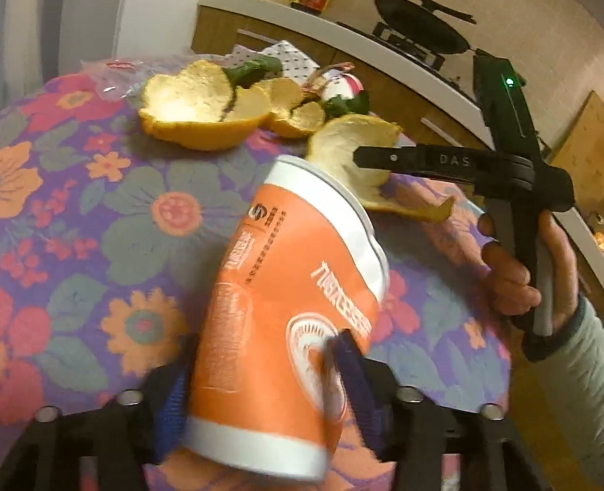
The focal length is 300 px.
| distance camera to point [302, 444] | 3.1 inches. |
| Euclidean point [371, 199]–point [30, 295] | 10.1 inches. |
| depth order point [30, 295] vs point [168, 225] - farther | Point [168, 225]. |
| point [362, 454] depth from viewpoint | 4.6 inches. |
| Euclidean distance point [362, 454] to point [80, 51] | 36.7 inches. |
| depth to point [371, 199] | 10.0 inches. |
